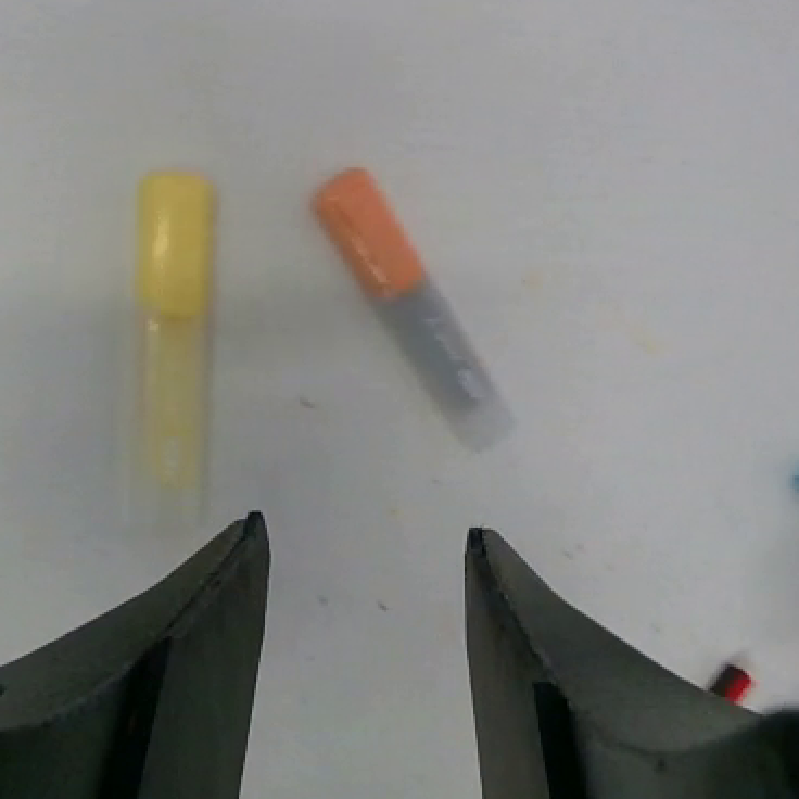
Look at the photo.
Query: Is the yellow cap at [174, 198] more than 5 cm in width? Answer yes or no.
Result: no
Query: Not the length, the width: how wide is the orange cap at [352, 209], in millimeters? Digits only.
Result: 23
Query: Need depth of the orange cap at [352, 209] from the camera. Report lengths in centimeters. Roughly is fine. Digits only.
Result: 29
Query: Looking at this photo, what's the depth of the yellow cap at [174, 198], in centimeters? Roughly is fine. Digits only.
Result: 27
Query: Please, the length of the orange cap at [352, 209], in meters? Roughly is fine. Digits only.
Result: 0.05
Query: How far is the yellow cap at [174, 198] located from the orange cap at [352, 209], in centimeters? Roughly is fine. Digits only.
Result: 6
